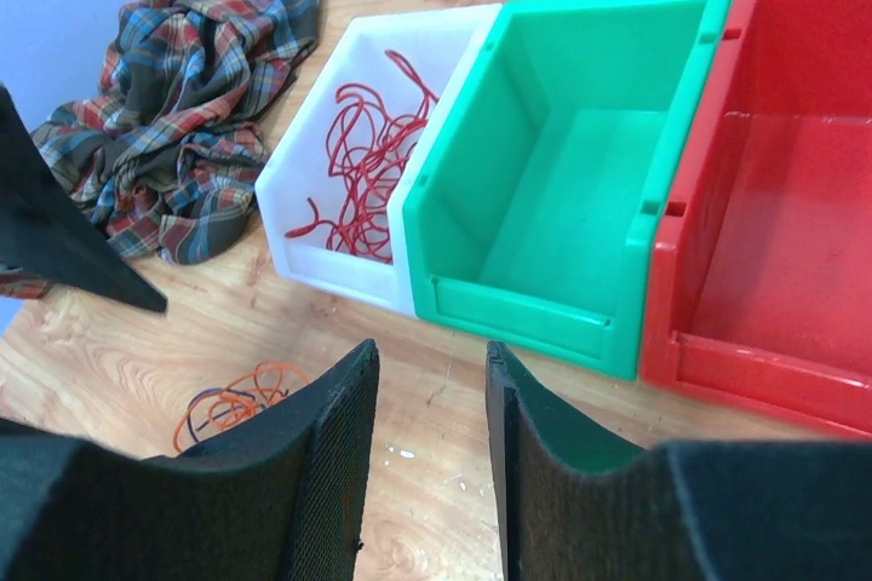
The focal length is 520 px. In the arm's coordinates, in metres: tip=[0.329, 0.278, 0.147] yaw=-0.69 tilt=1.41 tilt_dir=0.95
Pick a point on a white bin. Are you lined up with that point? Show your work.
White bin: pixel (435, 36)
Going straight down, the gripper lands at: (555, 452)
Gap right in the image ≈ -0.033 m
Gap up in the image ≈ 0.245 m
Image right, in the arm's axes = (cos(yaw), sin(yaw)) = (cos(-0.69), sin(-0.69)) = (0.771, -0.637)
Image up, in the arm's axes = (-sin(yaw), cos(yaw)) = (0.637, 0.771)
Move = gap right × image right + gap up × image up = -0.033 × (0.771, -0.637) + 0.245 × (0.637, 0.771) = (0.131, 0.210) m
Goal = tip + move = (0.329, 0.278) + (0.131, 0.210) = (0.460, 0.488) m
Distance to move = √(0.131² + 0.210²) = 0.248 m
Lined up (within 0.02 m)? 0.248 ≥ 0.02, so no
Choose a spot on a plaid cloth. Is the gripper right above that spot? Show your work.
Plaid cloth: pixel (154, 151)
Going straight down, the gripper lands at: (555, 452)
Gap right in the image ≈ -0.309 m
Gap up in the image ≈ 0.268 m
Image right, in the arm's axes = (cos(yaw), sin(yaw)) = (cos(-0.69), sin(-0.69)) = (0.771, -0.637)
Image up, in the arm's axes = (-sin(yaw), cos(yaw)) = (0.637, 0.771)
Move = gap right × image right + gap up × image up = -0.309 × (0.771, -0.637) + 0.268 × (0.637, 0.771) = (-0.068, 0.403) m
Goal = tip + move = (0.329, 0.278) + (-0.068, 0.403) = (0.261, 0.681) m
Distance to move = √((-0.068)² + 0.403²) = 0.409 m
Lined up (within 0.02 m)? 0.409 ≥ 0.02, so no
